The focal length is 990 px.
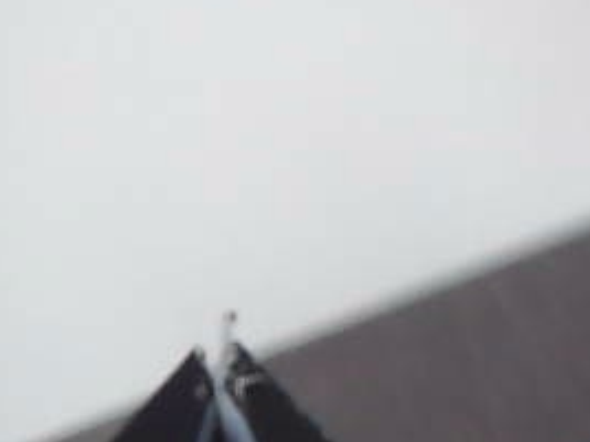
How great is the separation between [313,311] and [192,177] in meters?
0.16

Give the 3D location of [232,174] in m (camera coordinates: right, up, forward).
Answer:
(-0.053, 0.039, 0.835)

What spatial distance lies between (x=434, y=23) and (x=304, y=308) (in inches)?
10.52

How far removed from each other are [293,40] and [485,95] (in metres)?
0.16

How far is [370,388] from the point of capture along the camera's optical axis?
0.74 meters

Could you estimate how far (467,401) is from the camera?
0.67 meters

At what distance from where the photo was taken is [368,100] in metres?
0.82

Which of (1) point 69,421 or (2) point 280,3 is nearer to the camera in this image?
(2) point 280,3

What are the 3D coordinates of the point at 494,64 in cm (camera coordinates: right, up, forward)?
(16.1, 12.7, 81.6)

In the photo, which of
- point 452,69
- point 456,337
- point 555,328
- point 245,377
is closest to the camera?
point 245,377

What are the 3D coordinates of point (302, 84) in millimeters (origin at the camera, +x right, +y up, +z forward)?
(6, 113, 814)

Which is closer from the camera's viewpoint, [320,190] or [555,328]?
[555,328]

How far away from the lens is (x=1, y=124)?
0.81 metres

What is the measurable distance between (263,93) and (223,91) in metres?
0.03

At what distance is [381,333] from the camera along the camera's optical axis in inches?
32.30

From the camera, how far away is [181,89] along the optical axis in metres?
0.81

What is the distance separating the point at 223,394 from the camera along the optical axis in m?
0.12

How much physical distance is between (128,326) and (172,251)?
0.08m

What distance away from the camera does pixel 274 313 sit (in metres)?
0.87

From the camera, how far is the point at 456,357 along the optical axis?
0.73 meters

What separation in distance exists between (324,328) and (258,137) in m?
0.18

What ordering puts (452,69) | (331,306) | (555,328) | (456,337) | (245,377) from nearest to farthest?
(245,377) < (555,328) < (456,337) < (452,69) < (331,306)

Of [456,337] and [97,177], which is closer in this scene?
[456,337]
